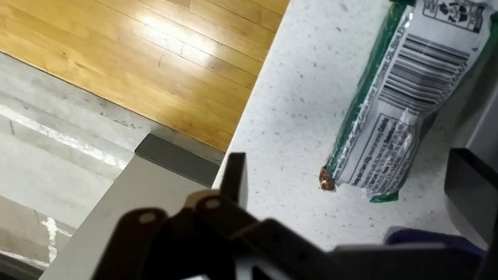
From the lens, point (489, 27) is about 13.0 centimetres away.
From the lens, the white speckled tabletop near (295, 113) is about 20.6 centimetres away.
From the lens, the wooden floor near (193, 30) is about 119.7 centimetres away.
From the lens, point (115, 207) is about 131.3 centimetres away.
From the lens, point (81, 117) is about 160.5 centimetres away.
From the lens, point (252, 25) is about 112.6 centimetres away.
